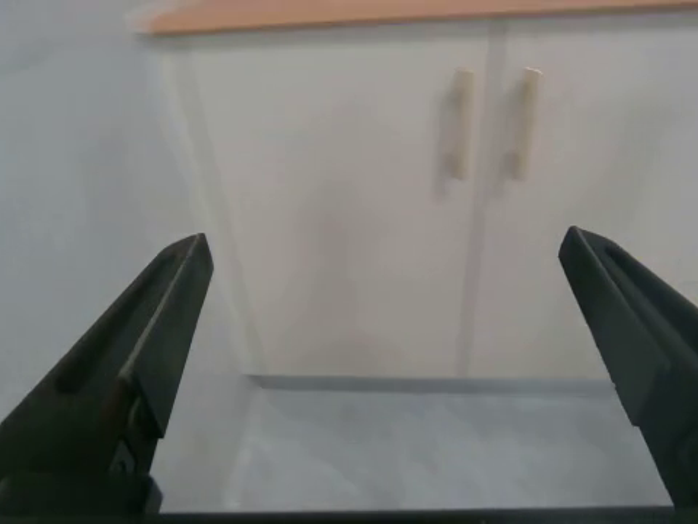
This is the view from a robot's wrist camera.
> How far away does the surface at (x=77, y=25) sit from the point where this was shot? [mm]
479 mm
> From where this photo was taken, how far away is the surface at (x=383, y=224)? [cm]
72.5 cm
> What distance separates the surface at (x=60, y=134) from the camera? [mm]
456 mm
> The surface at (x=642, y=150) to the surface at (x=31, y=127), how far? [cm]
70.7 cm
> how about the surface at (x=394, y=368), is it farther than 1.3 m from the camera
No
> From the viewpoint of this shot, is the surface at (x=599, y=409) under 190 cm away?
Yes
